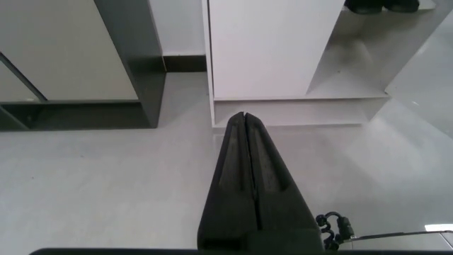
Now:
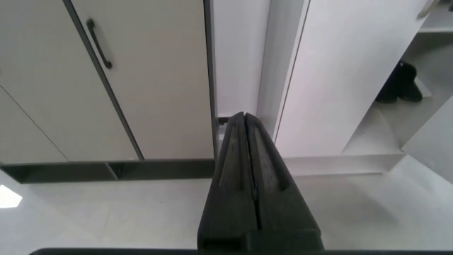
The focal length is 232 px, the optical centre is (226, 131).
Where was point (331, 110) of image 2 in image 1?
[282, 22]
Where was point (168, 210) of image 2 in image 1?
[87, 166]
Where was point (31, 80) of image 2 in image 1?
out of view
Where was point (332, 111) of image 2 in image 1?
[283, 23]
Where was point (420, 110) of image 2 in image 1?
[416, 33]
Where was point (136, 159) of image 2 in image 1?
[36, 99]
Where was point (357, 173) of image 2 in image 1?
[331, 125]
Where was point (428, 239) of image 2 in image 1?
[407, 203]
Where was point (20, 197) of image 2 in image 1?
out of view
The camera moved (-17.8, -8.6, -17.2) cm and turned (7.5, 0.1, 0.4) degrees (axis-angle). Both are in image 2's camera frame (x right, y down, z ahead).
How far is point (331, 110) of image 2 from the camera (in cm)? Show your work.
Same point in image 1: (282, 22)
Lens distortion: small
With the camera's turn undone = (282, 22) rotated by (-7.5, -0.1, -0.4) degrees = (278, 57)
Parallax in x = 278 - 331 = -53 px
Pixels from centre = 278 - 226 = 52 px
Depth = (focal length · move right - pixels from centre · move ahead) / parallax = (232 · (-17.8) - 52 · (-17.2)) / (-53) = (-4129.6 - (-894.4)) / (-53) = -3235.2 / (-53) = 61.0 cm
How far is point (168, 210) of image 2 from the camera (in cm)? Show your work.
Same point in image 1: (87, 166)
Lens distortion: small
With the camera's turn undone = (87, 166) rotated by (-7.5, -0.1, -0.4) degrees = (83, 199)
Parallax in x = 83 - 168 = -85 px
Pixels from centre = 83 - 226 = -143 px
Depth = (focal length · move right - pixels from centre · move ahead) / parallax = (232 · (-17.8) - (-143) · (-17.2)) / (-85) = (-4129.6 - 2459.6) / (-85) = -6589.2 / (-85) = 77.5 cm
